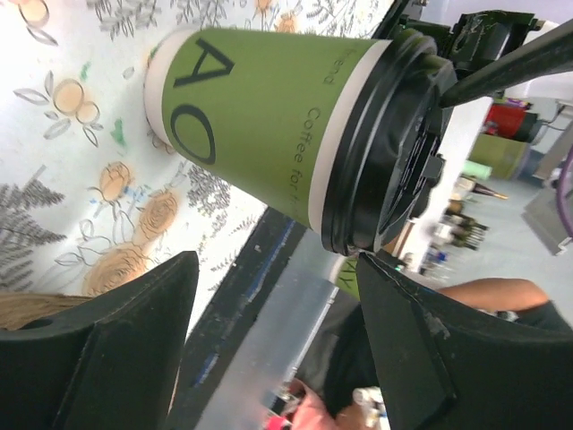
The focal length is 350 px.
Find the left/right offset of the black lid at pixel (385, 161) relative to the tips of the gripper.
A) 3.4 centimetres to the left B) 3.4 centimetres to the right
B
